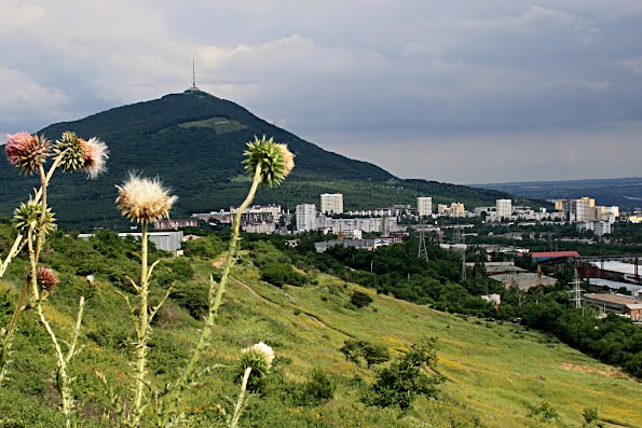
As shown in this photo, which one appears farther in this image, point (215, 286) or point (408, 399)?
point (408, 399)

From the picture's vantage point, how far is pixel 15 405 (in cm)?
993

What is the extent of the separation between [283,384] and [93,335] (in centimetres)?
625

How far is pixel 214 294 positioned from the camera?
2.16 m

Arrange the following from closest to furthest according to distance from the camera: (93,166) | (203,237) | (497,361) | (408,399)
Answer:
(93,166), (408,399), (497,361), (203,237)

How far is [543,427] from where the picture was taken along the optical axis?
2707cm

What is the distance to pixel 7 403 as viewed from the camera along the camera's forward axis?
1001cm

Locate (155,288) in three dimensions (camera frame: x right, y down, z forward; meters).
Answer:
(-7.22, 3.27, 30.29)

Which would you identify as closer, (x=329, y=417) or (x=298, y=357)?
(x=329, y=417)

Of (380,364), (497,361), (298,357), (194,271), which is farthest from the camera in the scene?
(497,361)

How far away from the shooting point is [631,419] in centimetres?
3737

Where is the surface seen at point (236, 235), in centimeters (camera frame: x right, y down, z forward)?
(-25, 6, 204)

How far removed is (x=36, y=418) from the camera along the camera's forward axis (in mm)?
9544

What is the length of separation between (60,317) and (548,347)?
54971 millimetres

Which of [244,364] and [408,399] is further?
[408,399]

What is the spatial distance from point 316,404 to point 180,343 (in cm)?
652

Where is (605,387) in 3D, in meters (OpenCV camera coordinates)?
(20.31, 12.45, 50.74)

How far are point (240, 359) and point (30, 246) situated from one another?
138 cm

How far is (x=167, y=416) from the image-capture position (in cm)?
206

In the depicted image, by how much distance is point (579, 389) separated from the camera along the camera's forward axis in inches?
1780

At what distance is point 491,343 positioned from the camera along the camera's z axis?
62079 mm

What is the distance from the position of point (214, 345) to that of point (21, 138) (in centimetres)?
2082

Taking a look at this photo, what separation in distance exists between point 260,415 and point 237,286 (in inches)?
1337
